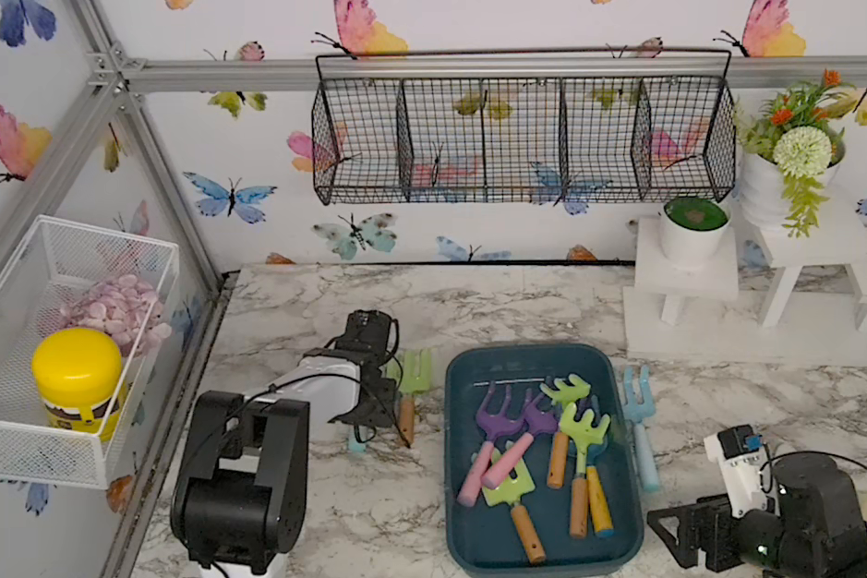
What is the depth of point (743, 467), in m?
0.733
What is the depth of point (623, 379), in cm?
109.2
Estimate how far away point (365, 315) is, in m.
0.874
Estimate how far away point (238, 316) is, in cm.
119.1
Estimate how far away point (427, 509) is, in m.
0.957
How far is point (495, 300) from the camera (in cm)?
120.9
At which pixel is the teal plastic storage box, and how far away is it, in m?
(487, 542), 0.916 m
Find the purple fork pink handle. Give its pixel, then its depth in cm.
(493, 426), 103.4 cm
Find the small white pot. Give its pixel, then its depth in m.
(693, 227), 0.974 m
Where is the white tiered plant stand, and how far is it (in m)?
(779, 299), 1.093 m
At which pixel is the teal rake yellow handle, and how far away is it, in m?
(601, 518), 0.928 m
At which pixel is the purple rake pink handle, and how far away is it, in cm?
(538, 418), 103.9 cm
